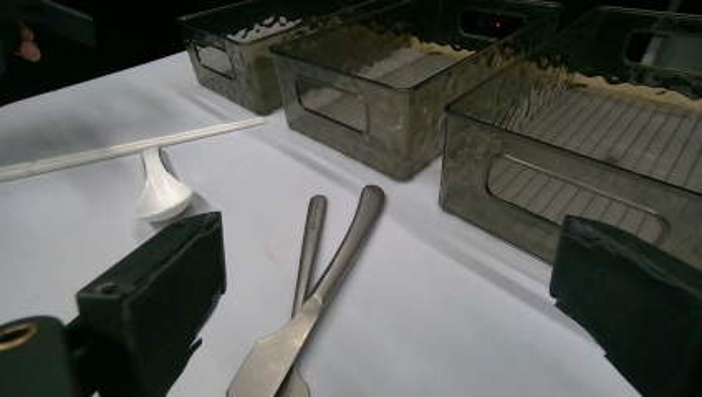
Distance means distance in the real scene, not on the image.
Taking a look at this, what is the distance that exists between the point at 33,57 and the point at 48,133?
9.6 cm

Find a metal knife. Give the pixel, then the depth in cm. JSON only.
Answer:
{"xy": [331, 290], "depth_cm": 20.6}

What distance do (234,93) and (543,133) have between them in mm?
313

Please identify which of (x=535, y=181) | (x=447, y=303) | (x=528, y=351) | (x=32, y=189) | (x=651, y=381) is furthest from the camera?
(x=32, y=189)

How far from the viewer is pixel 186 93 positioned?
1.438 ft

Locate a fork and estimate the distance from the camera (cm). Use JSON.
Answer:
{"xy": [310, 248], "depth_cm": 23.1}

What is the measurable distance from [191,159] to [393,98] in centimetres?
19.8

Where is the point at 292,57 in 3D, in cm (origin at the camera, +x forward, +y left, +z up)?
(29.2, 4.7, 11.5)

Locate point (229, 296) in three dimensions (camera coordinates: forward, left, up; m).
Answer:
(0.211, 0.071, -0.058)

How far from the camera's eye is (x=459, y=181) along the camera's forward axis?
22.6cm

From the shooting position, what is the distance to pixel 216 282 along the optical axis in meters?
0.086

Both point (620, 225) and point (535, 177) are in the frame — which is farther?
point (535, 177)

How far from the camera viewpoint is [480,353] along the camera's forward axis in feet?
0.572

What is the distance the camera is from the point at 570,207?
0.794ft

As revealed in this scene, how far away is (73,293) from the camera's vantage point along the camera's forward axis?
8.77 inches

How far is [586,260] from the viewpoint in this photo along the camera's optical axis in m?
0.074

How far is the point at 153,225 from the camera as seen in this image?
0.264 metres

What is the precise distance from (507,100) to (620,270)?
23.0cm

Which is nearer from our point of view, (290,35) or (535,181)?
(535,181)
